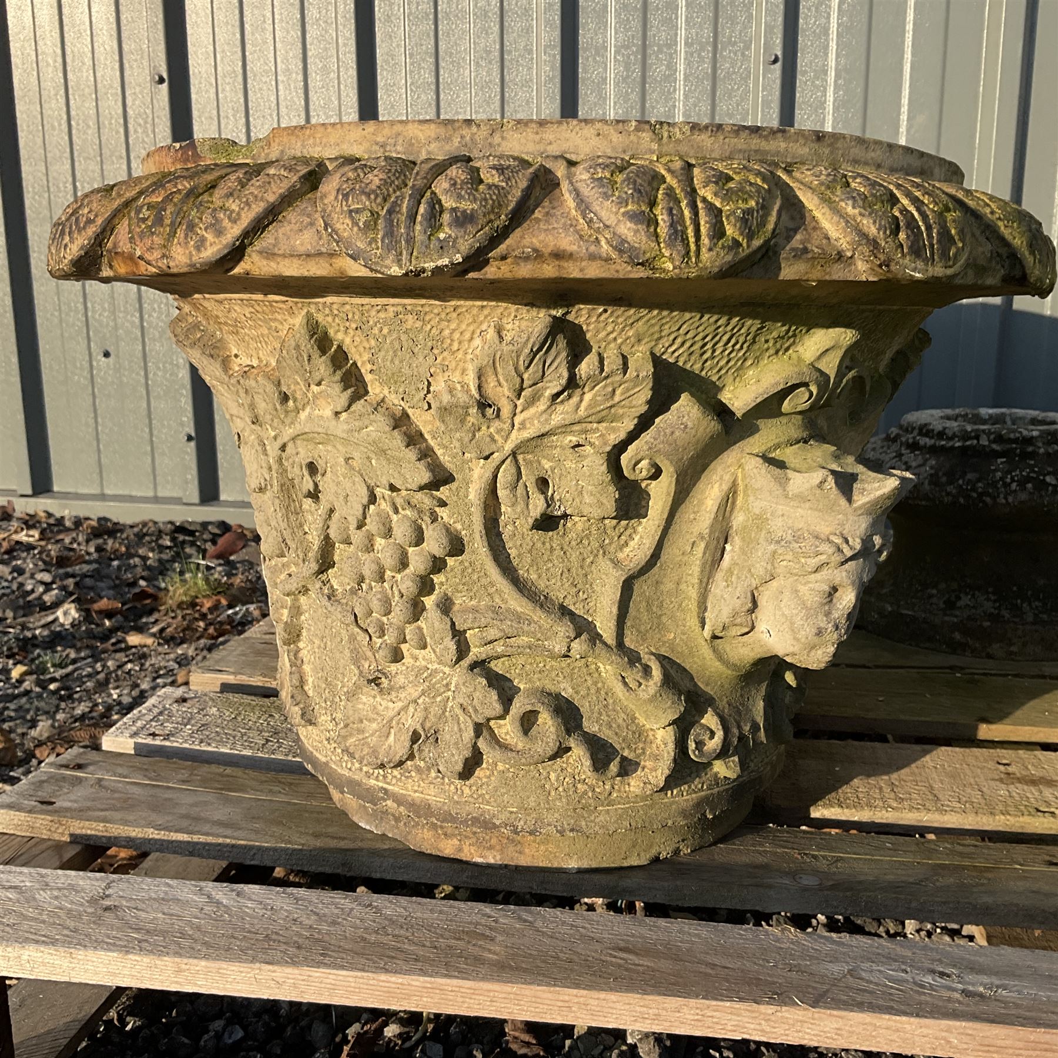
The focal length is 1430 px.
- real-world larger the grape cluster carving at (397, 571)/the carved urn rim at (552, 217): the carved urn rim
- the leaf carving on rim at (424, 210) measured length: 10.3 cm
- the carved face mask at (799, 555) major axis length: 12.9 cm
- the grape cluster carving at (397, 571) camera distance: 82.6 cm
